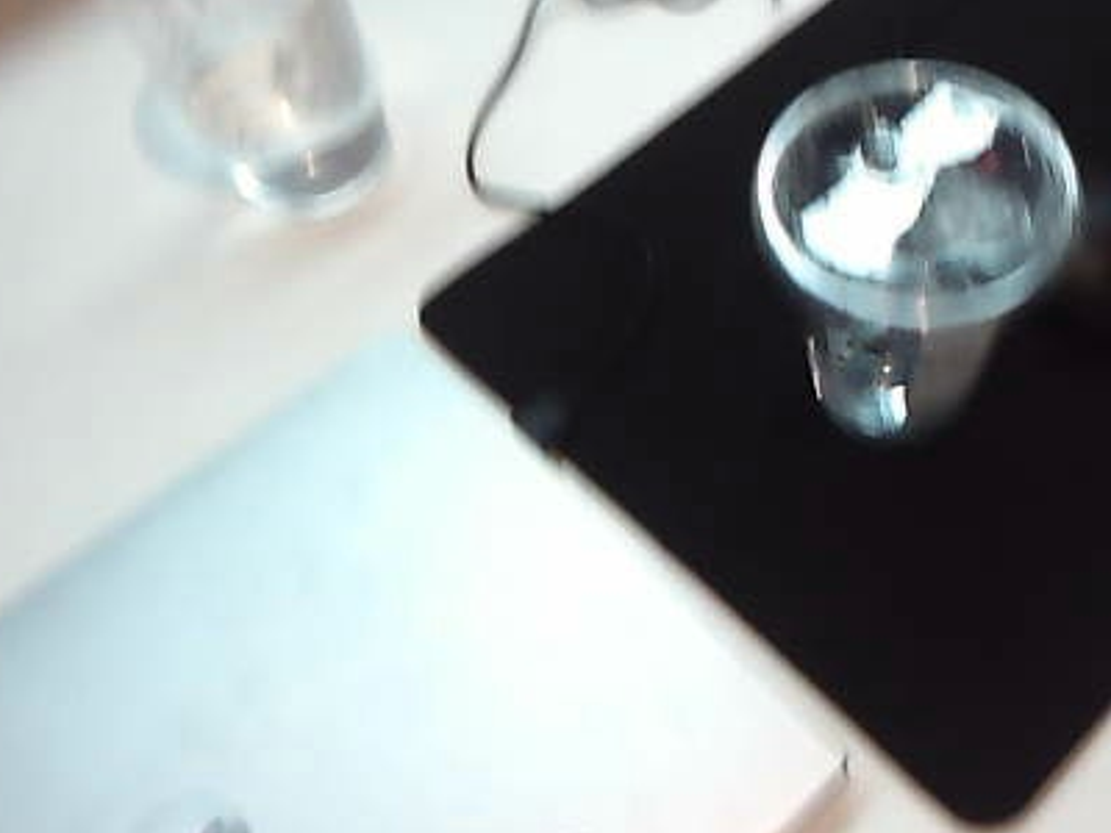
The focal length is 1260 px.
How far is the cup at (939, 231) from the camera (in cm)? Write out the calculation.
Real size ≈ 9.2 cm
Endpoints: (790, 286), (1080, 180)
Apparent size = √((1080 − 790)² + (286 − 180)²) = 309 px
Depth = focal length × real size / apparent size = 1260 × 9.2 / 309 = 37.5 cm
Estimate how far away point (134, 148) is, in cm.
52.8
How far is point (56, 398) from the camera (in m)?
0.469
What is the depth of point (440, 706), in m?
0.387
